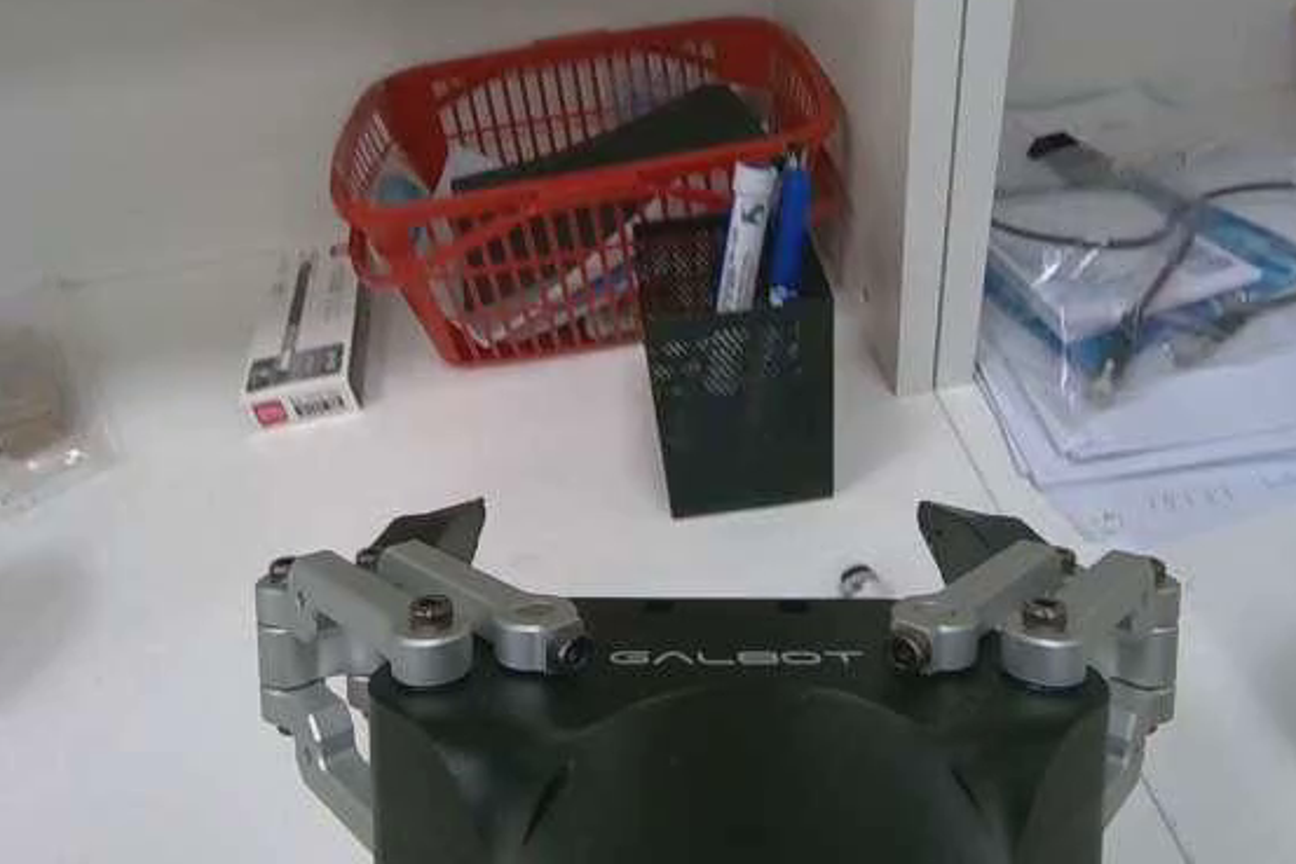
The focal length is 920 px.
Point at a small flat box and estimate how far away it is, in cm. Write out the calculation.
Location: (308, 340)
Opposite edges: (254, 334), (366, 343)
Apparent span = sqrt((366 - 254)**2 + (343 - 334)**2) = 112 px
Actual span ~ 6.3 cm
Depth = focal length * actual span / apparent span = 920 * 6.3 / 112 = 51.8 cm
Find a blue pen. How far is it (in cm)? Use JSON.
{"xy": [793, 230], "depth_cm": 36.7}
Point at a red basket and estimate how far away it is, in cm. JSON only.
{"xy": [587, 176], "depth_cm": 40.9}
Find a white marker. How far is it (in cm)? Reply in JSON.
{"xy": [744, 235], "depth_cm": 37.0}
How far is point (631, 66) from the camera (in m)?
0.558
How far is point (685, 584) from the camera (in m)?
0.371
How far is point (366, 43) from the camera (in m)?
0.541
